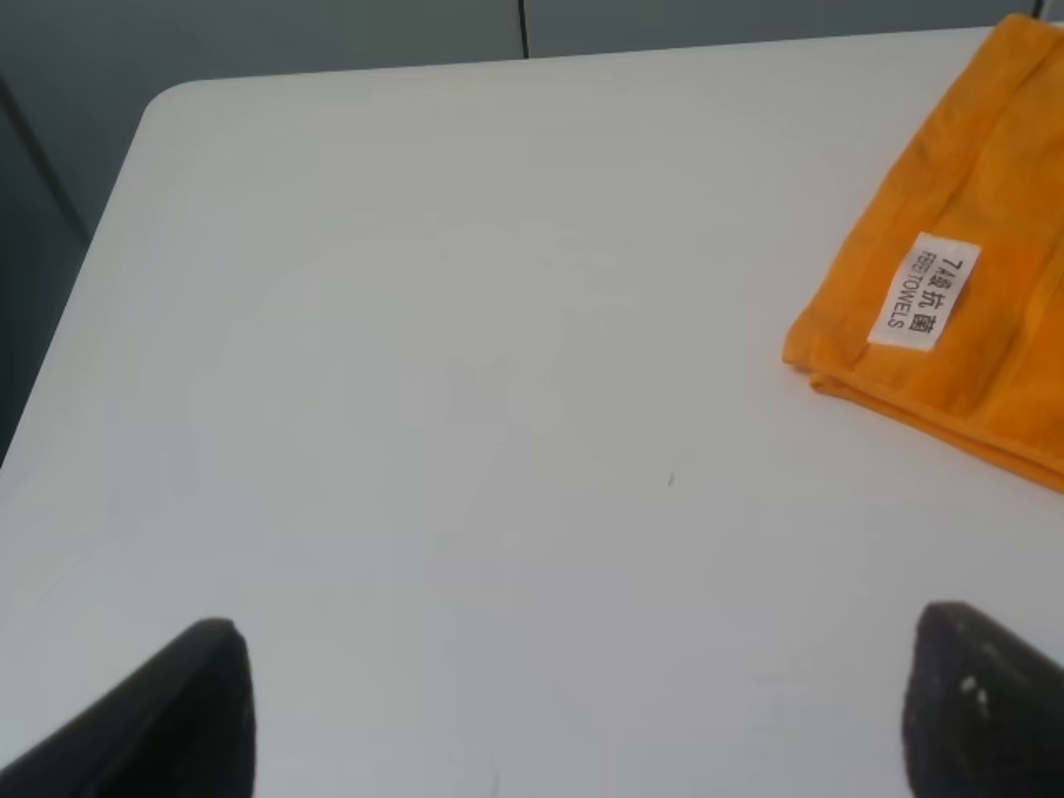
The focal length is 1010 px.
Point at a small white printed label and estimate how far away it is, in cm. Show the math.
Position in the image: (926, 295)
Endpoints: (893, 280), (952, 308)
Span in the image = sqrt((952 - 893)^2 + (308 - 280)^2) = 65 px
Actual span ≈ 3.1 cm
Depth = focal length * actual span / span in the image = 1010 * 3.1 / 65 = 48.2 cm
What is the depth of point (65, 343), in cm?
54.2
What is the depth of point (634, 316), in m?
0.523
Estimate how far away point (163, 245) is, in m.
0.587
